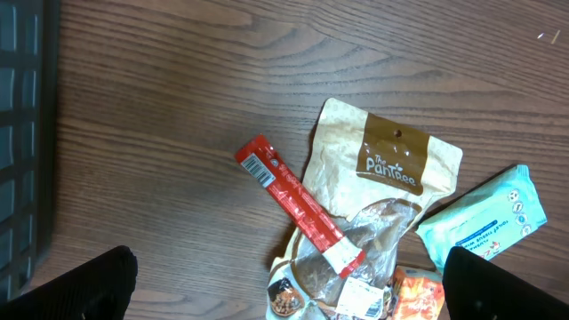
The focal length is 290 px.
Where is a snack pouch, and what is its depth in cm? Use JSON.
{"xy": [382, 169], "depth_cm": 26.5}
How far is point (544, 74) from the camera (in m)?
0.288
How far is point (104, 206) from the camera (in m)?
0.268
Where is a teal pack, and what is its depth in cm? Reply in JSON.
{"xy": [496, 214], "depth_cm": 29.3}
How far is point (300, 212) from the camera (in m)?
0.270
